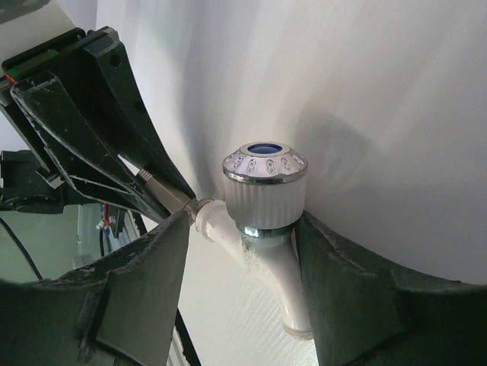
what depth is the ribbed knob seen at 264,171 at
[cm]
Roughly 11.5 cm from the viewpoint.
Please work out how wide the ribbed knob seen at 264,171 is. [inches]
Looks like 1.3 in.
